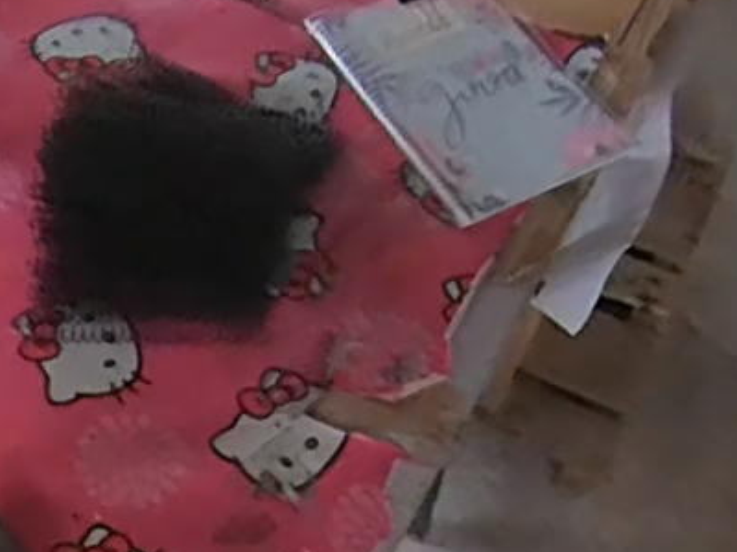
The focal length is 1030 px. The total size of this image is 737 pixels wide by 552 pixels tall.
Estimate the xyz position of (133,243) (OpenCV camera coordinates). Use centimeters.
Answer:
(-15.4, -2.1, 66.9)

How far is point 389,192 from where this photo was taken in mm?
750

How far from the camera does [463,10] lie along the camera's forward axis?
0.83 m

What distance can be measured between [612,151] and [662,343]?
73.9cm

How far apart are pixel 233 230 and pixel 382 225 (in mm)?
116

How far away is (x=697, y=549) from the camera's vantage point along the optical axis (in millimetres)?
1359

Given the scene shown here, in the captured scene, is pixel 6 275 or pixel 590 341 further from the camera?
pixel 590 341

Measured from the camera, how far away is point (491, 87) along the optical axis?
80.2 cm

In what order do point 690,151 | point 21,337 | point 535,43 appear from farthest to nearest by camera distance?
point 690,151 > point 535,43 > point 21,337

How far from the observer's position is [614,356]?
4.636 feet

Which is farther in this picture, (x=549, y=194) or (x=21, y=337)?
(x=549, y=194)

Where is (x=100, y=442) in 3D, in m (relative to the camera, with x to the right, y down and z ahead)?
(-0.164, 0.102, 0.613)

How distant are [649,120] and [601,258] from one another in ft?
0.52

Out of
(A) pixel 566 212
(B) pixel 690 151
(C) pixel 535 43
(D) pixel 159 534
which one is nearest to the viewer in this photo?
(D) pixel 159 534

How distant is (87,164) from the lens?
0.66 m

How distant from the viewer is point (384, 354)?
0.66 metres

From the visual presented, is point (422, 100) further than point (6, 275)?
Yes

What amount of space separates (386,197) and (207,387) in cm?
20.0

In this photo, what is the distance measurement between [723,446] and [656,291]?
0.744 ft

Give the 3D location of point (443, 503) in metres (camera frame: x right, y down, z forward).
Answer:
(0.100, 0.308, 1.388)

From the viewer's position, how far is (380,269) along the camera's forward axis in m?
0.70

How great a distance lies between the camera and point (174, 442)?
61.5 cm

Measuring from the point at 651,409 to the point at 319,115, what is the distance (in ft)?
2.68
